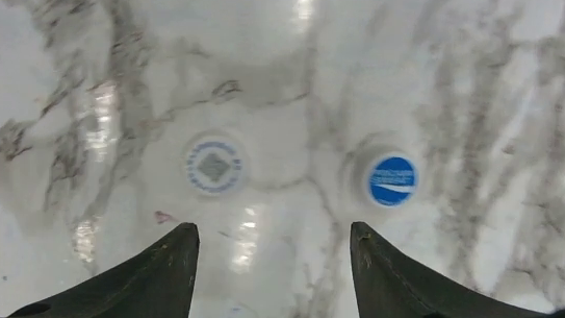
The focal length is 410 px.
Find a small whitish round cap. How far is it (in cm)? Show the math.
Location: (215, 157)
Edge pixels: (216, 131), (216, 196)
Apparent span = 196 - 131 = 65 px
Physical span: about 3.2 cm
Depth = focal length * physical span / apparent span = 410 * 3.2 / 65 = 20.2 cm
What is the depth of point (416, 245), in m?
0.224
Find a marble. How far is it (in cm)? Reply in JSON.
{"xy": [111, 43], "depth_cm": 17.6}
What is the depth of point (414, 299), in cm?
7.8
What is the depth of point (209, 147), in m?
0.194
